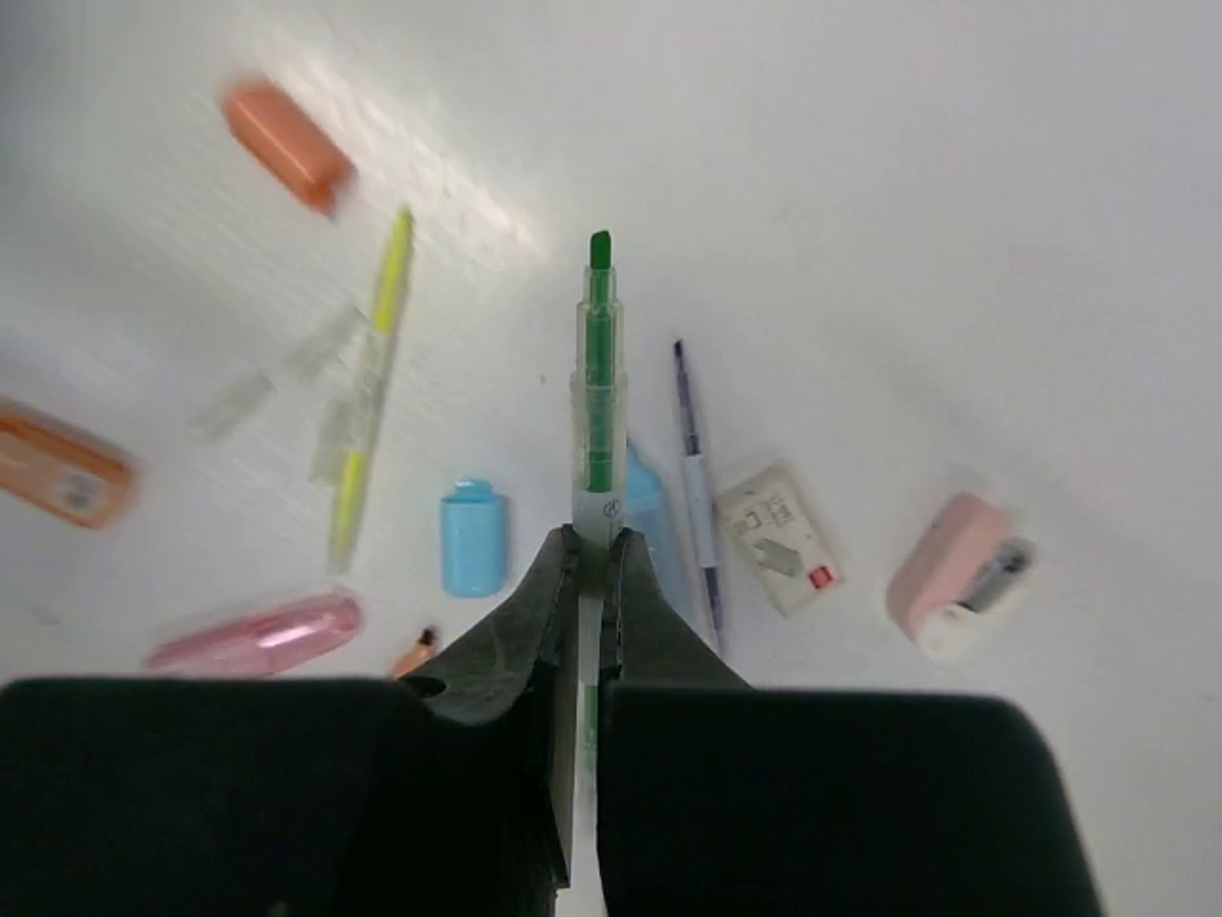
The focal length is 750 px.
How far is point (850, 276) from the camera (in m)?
0.30
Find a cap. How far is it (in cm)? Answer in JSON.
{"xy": [472, 511], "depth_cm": 28.8}
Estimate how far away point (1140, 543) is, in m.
0.33
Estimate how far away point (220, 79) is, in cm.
26.0
